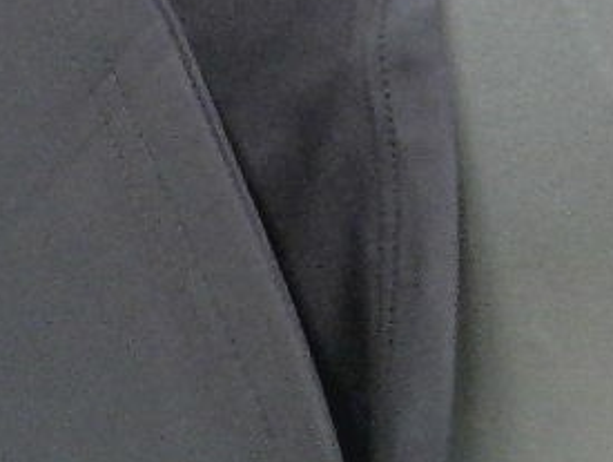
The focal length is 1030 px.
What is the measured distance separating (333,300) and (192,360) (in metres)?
0.03

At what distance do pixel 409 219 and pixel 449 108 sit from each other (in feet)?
0.08

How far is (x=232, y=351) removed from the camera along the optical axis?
0.666ft

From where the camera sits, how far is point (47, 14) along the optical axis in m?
0.21

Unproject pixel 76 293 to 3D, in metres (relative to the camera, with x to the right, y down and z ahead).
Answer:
(-0.047, 0.013, 0.209)

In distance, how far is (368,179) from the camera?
20.1 cm

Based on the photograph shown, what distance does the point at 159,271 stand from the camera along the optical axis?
0.21 meters

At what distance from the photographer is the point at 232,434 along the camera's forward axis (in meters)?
0.20

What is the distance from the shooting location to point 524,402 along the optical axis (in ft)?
0.66

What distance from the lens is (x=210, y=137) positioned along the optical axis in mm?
206

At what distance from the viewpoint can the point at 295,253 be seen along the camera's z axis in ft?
0.68

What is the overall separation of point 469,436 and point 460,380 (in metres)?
0.01

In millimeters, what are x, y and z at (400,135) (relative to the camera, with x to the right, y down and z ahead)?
(18, -19, 200)

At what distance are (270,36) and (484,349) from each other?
2.94 inches

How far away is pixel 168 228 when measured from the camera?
0.678 feet

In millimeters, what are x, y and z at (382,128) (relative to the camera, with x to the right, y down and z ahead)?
(15, -20, 201)

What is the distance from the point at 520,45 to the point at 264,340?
7.6 centimetres

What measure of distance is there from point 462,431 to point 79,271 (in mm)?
83
